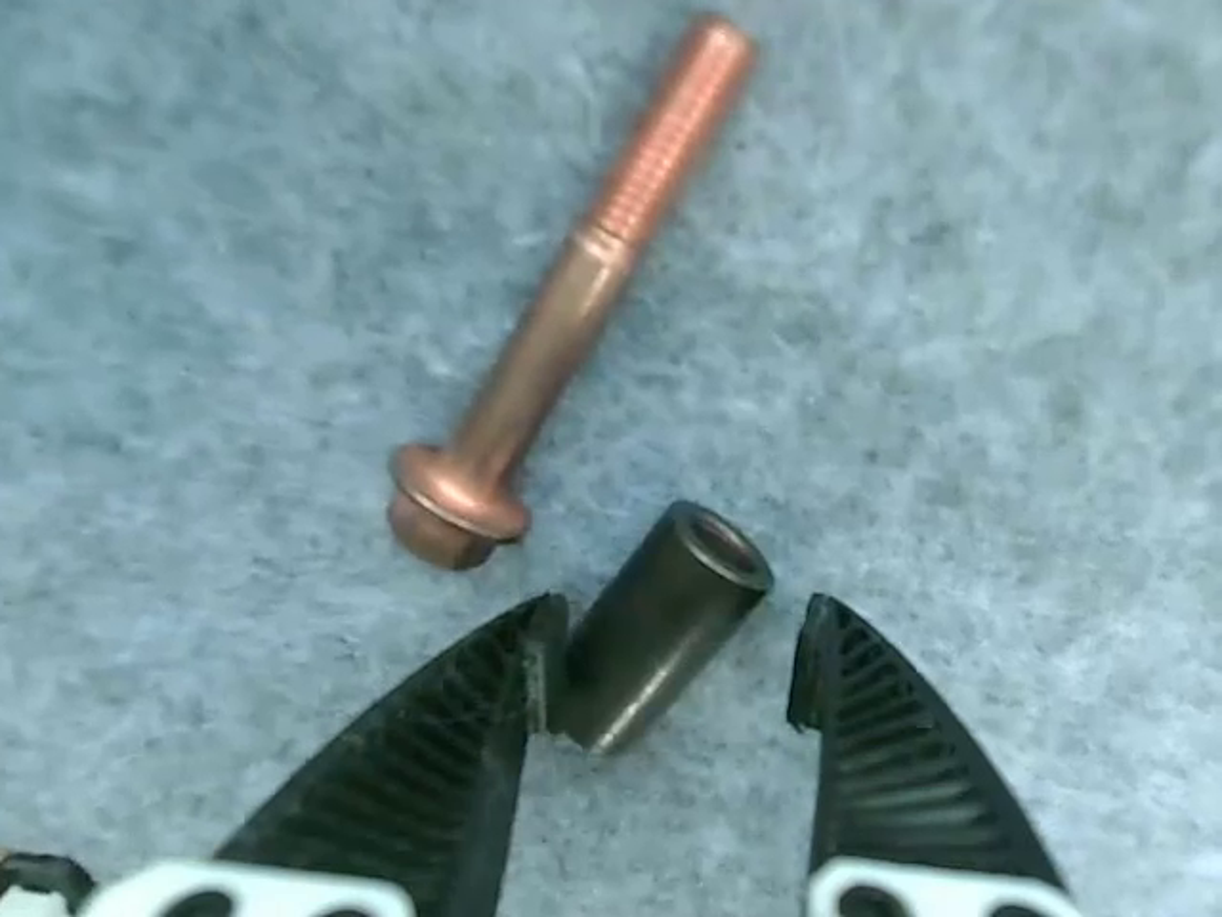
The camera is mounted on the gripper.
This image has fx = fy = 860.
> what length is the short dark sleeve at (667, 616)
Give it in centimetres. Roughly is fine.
around 4 cm
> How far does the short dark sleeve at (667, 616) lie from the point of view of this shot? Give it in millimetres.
around 112 mm
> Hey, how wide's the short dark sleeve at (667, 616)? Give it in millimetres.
around 17 mm
